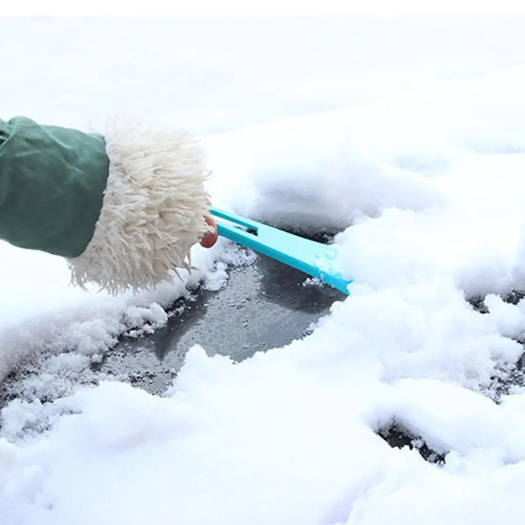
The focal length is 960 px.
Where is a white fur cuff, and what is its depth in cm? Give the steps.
Location: (145, 210)
Opposite edges: (117, 292), (170, 131)
Span in the image = √((170 - 117)² + (292 - 131)²) = 169 px
True span ≈ 16.3 cm
Depth = focal length · true span / span in the image = 960 · 16.3 / 169 = 92.6 cm
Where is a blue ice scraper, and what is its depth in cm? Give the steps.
Location: (283, 247)
Opposite edges: (211, 213), (351, 281)
Span in the image = √((351 - 211)² + (281 - 213)²) = 156 px
True span ≈ 18.2 cm
Depth = focal length · true span / span in the image = 960 · 18.2 / 156 = 112.0 cm
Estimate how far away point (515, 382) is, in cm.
96.5
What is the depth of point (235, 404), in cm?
90.4
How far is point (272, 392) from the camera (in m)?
0.922
